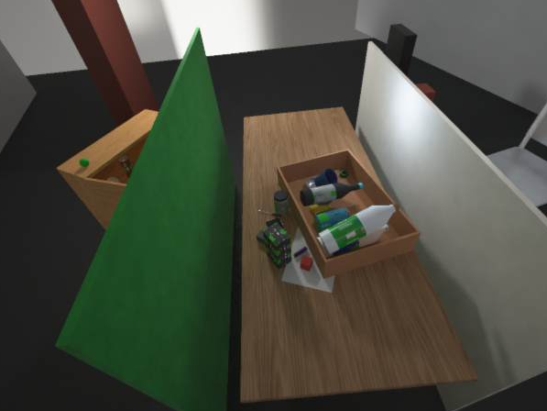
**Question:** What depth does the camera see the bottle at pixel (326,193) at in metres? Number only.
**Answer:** 1.28

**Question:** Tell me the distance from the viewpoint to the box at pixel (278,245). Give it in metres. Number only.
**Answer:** 1.05

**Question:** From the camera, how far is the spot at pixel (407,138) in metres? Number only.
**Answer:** 1.40

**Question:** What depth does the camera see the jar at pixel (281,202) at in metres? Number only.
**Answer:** 1.31

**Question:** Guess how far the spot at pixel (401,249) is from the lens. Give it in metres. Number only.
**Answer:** 1.15

